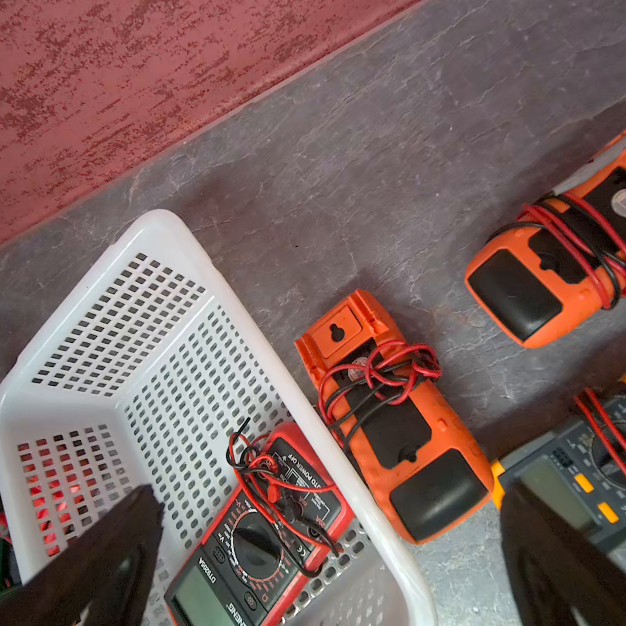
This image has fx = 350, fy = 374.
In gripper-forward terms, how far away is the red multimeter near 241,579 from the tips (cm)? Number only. 9.4
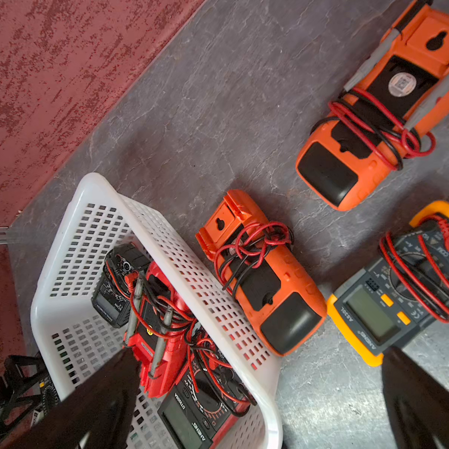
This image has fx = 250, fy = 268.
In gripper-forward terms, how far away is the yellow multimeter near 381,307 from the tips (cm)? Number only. 10.5
